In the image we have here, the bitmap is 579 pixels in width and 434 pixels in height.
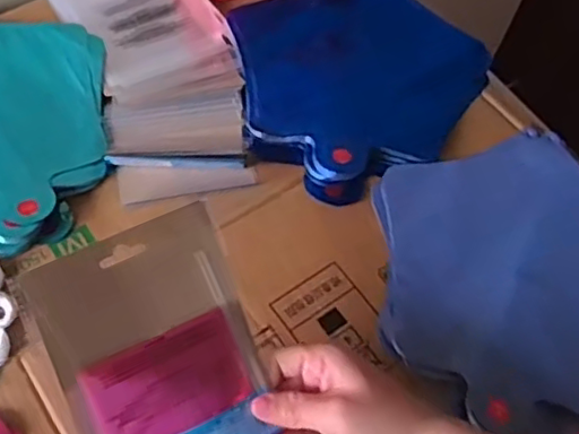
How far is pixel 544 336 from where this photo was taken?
0.54 m

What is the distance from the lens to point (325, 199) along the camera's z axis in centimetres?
58.0

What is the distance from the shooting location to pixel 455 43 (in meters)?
0.67

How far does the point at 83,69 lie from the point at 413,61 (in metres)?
0.31

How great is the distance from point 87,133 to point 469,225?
0.33m

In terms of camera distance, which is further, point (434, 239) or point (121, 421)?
point (434, 239)

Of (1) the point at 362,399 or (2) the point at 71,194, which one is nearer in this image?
(1) the point at 362,399

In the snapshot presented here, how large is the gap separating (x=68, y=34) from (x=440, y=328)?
42.8 cm

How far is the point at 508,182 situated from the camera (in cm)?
60.3

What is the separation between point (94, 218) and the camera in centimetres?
54.5

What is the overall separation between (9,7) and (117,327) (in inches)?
17.87

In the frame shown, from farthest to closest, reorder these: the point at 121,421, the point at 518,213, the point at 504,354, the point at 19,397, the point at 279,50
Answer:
the point at 279,50
the point at 518,213
the point at 504,354
the point at 19,397
the point at 121,421

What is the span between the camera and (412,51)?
2.205ft

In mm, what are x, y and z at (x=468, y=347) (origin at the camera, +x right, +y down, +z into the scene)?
(131, 96, 520)

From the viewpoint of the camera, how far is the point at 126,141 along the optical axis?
1.899ft

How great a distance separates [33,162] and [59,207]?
0.04 metres

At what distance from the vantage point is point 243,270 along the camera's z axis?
53.7 cm

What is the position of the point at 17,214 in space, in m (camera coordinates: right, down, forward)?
(-0.213, -0.003, 0.521)

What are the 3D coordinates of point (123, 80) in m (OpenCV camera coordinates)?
(-0.153, -0.125, 0.614)

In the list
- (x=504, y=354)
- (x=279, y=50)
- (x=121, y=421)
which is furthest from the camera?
(x=279, y=50)

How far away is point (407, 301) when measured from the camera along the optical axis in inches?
21.18

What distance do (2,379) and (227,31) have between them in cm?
37.5
